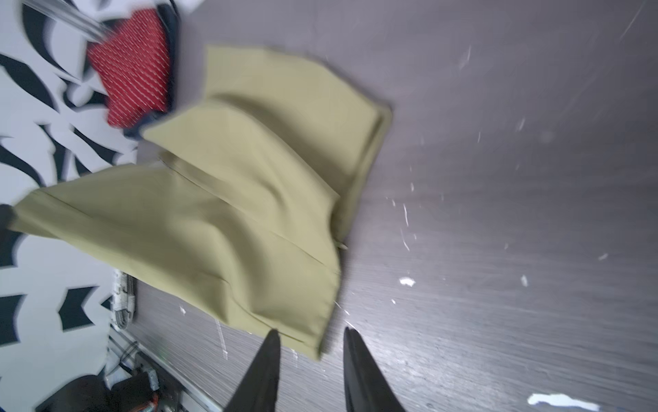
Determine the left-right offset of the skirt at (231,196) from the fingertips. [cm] It comes to 11 cm to the left.
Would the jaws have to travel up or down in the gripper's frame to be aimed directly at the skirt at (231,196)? Go down.
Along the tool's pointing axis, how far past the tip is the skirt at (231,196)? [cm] 24 cm along the approach axis.
